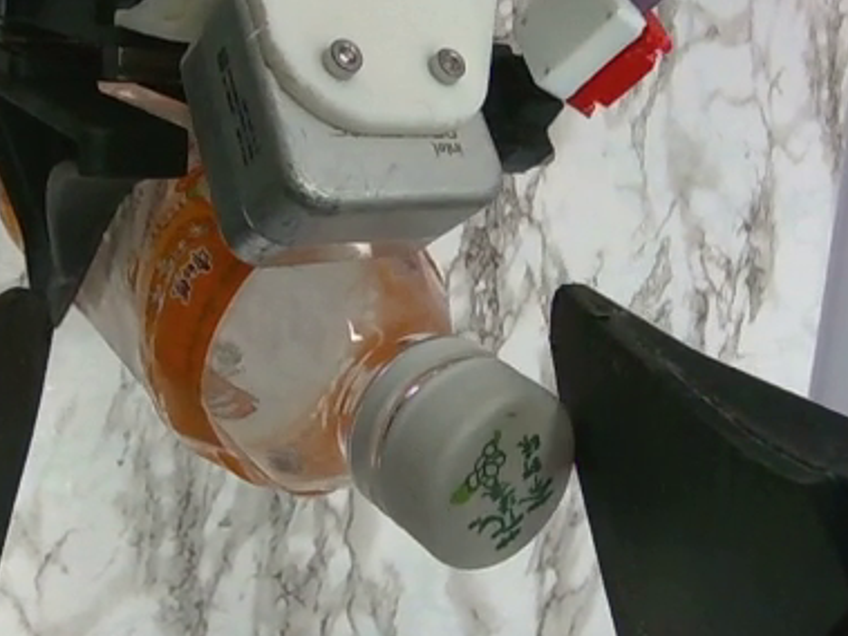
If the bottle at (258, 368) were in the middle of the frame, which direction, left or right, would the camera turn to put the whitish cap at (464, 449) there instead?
right
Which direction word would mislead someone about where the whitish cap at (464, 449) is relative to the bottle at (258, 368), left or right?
left
